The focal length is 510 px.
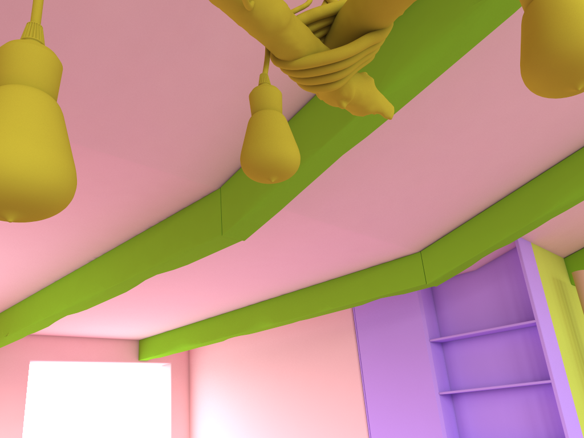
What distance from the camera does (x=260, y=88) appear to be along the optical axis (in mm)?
872

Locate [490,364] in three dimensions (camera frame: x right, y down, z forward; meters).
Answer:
(1.78, 1.25, 4.52)

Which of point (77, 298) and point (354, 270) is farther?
point (354, 270)

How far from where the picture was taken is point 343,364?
5.36 meters

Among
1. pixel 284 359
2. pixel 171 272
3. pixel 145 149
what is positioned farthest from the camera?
pixel 284 359

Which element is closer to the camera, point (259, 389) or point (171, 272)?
point (171, 272)

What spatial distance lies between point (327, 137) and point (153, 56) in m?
0.77

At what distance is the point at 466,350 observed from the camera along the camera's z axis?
4.70 m

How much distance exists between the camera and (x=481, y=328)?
4.64 metres

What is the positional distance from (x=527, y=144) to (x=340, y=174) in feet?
4.08

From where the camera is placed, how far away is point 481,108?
273 centimetres

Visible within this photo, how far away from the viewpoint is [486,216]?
374 centimetres

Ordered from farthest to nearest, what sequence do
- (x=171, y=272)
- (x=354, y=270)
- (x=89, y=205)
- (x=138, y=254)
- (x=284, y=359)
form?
(x=284, y=359) → (x=354, y=270) → (x=171, y=272) → (x=138, y=254) → (x=89, y=205)

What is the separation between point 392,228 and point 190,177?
166 centimetres

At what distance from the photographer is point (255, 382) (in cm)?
622

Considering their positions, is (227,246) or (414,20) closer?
(414,20)

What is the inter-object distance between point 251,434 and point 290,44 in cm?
595

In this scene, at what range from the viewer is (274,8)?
2.74 feet

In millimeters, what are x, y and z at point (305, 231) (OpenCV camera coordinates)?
(94, 47, 3420)

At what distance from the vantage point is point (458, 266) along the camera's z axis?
3829mm

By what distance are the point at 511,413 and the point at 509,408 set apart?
0.04 m

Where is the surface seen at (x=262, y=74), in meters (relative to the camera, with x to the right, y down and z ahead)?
(-0.05, -0.27, 0.91)

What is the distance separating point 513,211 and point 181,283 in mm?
2714
